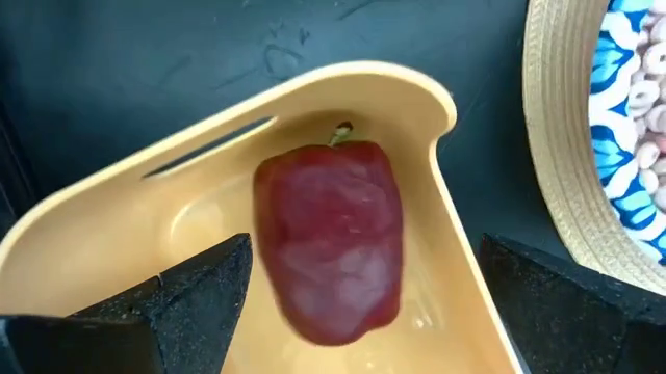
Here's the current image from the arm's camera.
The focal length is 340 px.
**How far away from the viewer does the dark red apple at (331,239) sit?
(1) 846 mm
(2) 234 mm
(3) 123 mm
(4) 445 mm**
3

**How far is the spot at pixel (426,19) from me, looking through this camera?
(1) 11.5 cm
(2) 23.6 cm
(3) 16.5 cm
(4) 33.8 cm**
3

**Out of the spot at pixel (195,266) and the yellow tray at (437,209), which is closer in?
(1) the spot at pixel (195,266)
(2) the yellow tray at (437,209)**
1

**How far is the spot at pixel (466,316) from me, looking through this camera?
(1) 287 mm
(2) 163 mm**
2

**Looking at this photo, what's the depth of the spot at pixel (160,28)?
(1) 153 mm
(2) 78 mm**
1

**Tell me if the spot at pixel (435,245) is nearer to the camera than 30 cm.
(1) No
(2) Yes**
2

